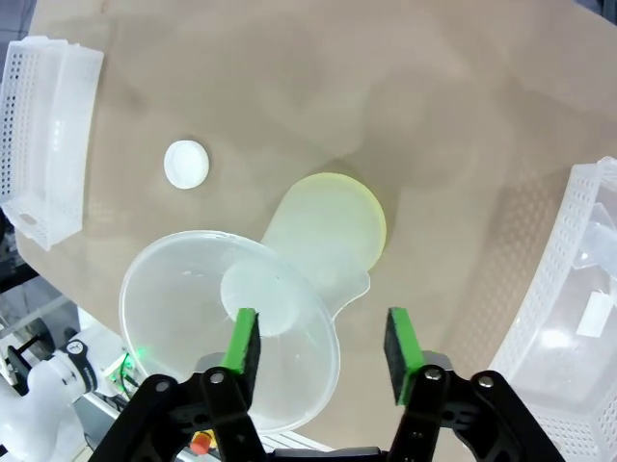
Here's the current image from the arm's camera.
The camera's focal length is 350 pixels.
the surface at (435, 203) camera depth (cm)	30.0
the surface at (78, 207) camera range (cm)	43.5
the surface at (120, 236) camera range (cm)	43.2
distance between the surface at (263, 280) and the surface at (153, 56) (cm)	32.9
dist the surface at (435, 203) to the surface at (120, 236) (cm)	39.9
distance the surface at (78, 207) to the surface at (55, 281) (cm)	21.0
